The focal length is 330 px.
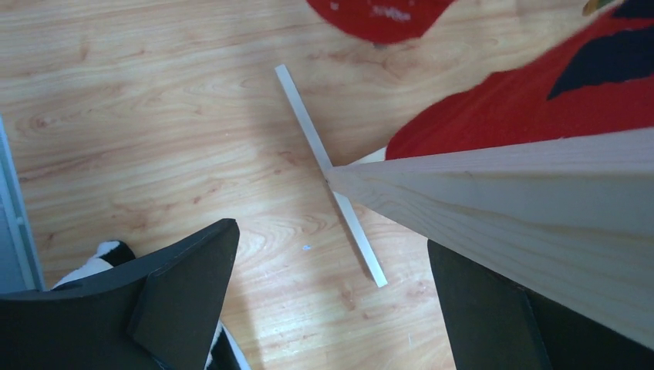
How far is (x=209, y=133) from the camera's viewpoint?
375mm

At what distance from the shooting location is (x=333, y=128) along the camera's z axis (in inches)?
15.40

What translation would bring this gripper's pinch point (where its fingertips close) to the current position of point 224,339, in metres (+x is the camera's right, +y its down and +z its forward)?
(-0.109, 0.134, 0.185)

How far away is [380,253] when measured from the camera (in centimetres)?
40.3

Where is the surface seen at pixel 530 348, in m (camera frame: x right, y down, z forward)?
(0.043, 0.035, 0.071)

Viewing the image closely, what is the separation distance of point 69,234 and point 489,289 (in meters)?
0.43

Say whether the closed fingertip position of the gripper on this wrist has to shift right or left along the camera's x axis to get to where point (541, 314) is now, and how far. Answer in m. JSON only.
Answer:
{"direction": "right", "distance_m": 0.044}

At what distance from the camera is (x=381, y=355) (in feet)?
1.33

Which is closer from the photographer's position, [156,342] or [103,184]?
[156,342]

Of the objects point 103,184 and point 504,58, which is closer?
point 103,184

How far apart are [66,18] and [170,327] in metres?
0.42

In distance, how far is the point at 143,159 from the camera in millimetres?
368

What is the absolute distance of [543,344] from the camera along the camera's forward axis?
0.220ft

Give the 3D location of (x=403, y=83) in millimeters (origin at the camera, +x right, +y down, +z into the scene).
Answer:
(85, -126, 399)

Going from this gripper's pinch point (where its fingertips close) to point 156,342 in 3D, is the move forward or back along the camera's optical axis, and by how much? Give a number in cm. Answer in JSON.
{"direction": "back", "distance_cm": 6.6}

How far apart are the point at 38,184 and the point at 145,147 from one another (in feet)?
0.39

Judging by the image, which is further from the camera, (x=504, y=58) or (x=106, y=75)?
(x=504, y=58)

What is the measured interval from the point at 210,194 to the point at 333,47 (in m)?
0.22

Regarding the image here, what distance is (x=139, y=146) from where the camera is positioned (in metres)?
0.37

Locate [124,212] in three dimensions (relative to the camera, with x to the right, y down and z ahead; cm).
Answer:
(-23.2, 2.6, 36.8)

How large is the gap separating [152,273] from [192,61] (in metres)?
0.35

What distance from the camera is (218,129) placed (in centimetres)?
37.6

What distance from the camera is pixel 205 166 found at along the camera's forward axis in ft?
1.23

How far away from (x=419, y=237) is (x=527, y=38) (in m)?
0.28

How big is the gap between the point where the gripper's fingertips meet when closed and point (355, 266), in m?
0.26
